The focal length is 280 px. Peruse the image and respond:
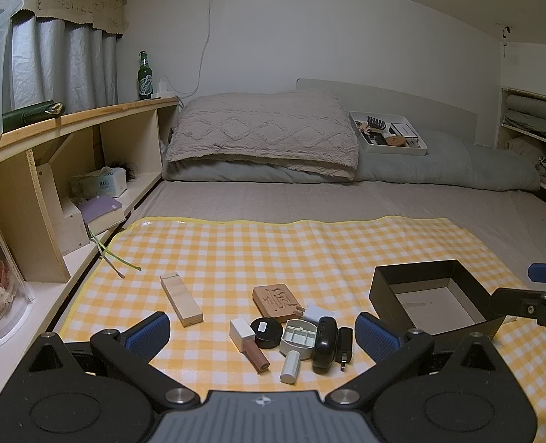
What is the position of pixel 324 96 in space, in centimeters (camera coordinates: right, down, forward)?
(22.2, -54.8, 112.0)

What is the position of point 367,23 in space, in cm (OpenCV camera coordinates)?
(49.3, -104.7, 112.9)

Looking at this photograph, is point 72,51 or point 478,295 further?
point 72,51

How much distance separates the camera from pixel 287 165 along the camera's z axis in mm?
1040

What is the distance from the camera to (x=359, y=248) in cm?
65.2

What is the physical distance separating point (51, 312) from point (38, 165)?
0.290 m

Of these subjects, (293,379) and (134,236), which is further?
(134,236)

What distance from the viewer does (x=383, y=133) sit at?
46.53 inches

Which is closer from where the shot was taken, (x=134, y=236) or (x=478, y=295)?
(x=478, y=295)

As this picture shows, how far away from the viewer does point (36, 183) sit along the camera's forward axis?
0.324 metres

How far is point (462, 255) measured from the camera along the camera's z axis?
24.44 inches

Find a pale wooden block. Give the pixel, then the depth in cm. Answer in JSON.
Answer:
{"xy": [181, 298], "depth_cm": 42.6}

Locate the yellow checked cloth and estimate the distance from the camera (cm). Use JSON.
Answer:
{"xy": [301, 246], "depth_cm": 65.5}

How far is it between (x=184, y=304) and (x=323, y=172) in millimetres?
779

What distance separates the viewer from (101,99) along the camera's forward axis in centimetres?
95.7

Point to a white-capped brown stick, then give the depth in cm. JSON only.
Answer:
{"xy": [250, 345], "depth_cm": 34.9}

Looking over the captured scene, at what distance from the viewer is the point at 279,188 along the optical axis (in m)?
1.024

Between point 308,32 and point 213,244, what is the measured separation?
116.1 cm

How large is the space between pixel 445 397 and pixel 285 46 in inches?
56.65

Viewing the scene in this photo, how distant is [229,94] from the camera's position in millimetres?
1083
